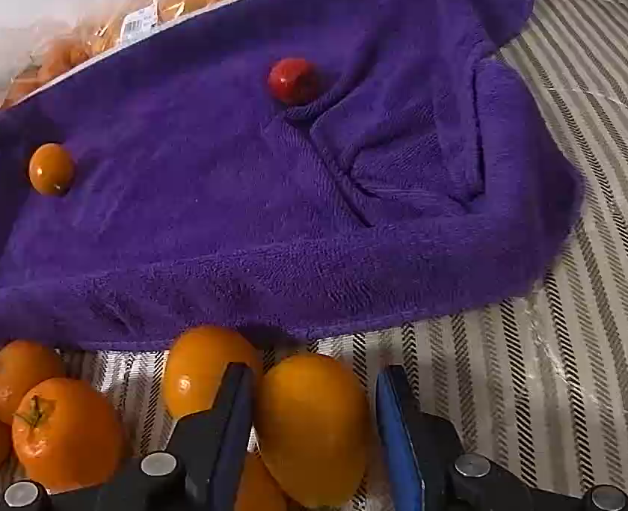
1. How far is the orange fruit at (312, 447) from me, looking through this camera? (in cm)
It's 10.1 centimetres away.
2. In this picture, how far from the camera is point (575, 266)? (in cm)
It's about 13.0 centimetres away.
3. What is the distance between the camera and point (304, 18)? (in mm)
Maybe 251 millimetres.
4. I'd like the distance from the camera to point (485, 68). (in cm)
Approximately 14.2 centimetres.
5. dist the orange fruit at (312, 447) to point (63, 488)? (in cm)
Close to 9.5 centimetres.
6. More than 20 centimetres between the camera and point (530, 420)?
No
